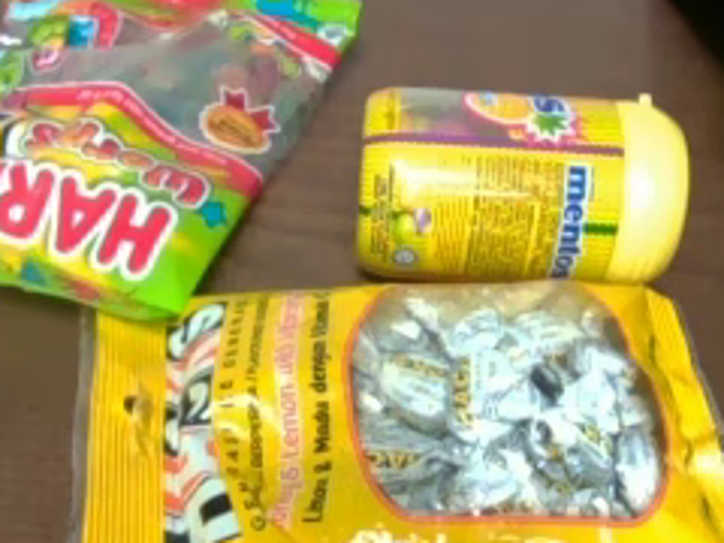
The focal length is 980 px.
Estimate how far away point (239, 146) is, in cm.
33.1
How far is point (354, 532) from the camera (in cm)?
21.9
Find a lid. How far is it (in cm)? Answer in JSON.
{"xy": [656, 140], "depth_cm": 27.2}
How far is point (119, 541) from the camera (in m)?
0.232
